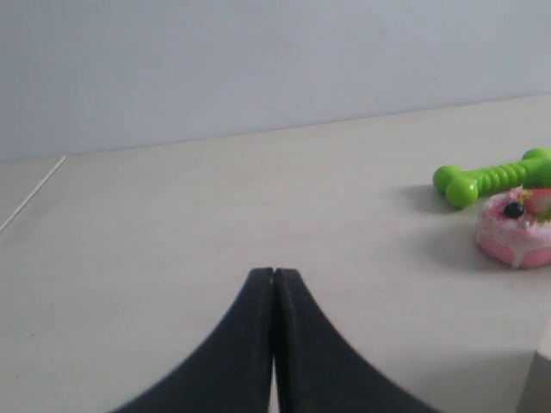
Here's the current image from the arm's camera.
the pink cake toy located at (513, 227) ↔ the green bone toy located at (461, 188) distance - 3.4 in
